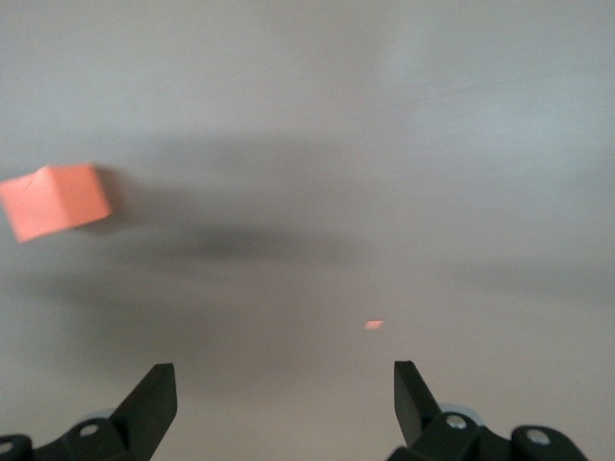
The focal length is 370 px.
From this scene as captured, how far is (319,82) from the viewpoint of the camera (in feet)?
1.153

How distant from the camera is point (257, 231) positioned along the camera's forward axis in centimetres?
39.6

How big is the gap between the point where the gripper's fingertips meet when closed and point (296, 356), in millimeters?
279

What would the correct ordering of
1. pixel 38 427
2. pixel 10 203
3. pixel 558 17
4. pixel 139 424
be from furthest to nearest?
1. pixel 38 427
2. pixel 10 203
3. pixel 558 17
4. pixel 139 424

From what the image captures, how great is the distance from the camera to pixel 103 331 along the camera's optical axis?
0.460 metres

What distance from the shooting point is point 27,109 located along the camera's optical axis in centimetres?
40.3

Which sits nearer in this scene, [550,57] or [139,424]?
[139,424]

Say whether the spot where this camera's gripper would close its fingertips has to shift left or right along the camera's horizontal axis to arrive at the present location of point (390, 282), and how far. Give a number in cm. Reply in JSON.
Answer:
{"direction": "right", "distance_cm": 9.5}

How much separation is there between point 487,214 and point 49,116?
18.52 inches

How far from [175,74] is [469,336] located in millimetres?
405

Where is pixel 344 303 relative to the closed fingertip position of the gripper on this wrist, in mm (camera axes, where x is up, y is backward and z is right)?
(-18, -240, 48)

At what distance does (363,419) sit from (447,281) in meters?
0.195

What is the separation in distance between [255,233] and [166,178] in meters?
0.112

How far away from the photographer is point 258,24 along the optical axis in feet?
1.136

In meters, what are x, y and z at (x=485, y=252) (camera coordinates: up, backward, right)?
(-0.020, -0.367, 0.174)

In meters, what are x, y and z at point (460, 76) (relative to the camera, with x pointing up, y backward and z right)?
(0.140, -0.332, 0.136)

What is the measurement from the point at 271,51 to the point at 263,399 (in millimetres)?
388

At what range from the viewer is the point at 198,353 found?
0.446m

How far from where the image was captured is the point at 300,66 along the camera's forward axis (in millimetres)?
349

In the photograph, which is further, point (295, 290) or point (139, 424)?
point (295, 290)

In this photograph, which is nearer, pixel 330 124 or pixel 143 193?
pixel 330 124

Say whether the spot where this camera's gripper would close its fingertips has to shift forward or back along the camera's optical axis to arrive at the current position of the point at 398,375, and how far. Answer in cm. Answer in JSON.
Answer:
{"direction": "back", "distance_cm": 2.4}

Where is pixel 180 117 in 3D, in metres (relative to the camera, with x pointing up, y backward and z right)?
(0.117, -0.378, -0.133)

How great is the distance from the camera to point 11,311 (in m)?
0.472

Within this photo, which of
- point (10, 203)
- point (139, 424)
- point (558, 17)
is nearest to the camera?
point (139, 424)

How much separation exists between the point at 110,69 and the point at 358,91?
0.838 feet

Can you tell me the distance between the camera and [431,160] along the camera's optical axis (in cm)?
35.4
